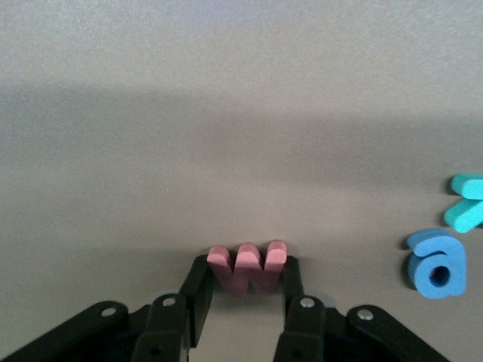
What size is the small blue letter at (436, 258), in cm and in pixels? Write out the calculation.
Physical size ≈ 3.4 cm
Edges: (436, 228), (437, 298)
Size in pixels = sqrt((437 - 436)^2 + (298 - 228)^2) = 70 px
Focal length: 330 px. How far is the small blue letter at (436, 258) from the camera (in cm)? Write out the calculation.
Depth = focal length * physical size / size in pixels = 330 * 3.4 / 70 = 16.0 cm
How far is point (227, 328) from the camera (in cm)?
16.7
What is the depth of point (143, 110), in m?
0.136
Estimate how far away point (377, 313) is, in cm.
10.8
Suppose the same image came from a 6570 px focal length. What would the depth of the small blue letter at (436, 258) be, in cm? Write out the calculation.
Depth = focal length * physical size / size in pixels = 6570 * 3.4 / 70 = 319.1 cm
